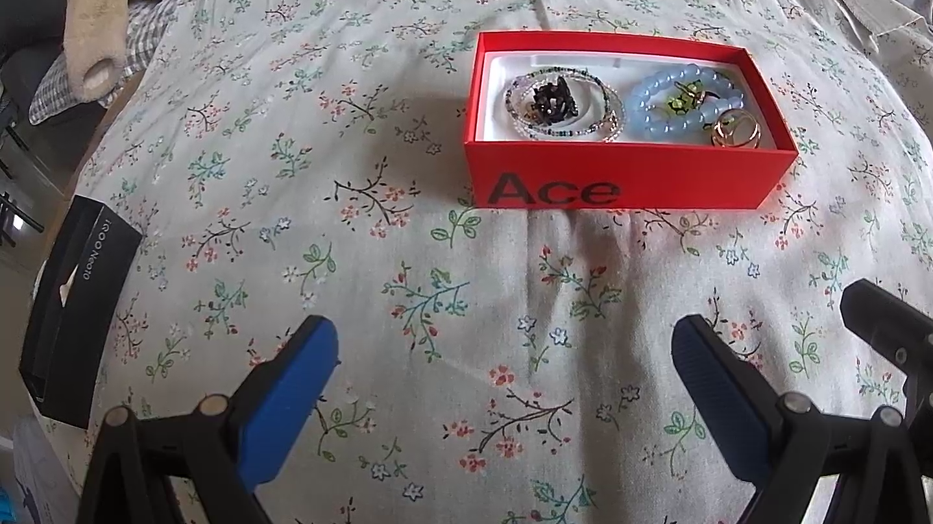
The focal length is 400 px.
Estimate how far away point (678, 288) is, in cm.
19.1
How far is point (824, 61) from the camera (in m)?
0.293
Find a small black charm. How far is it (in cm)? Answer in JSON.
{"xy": [553, 102], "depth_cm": 21.3}
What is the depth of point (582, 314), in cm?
19.5
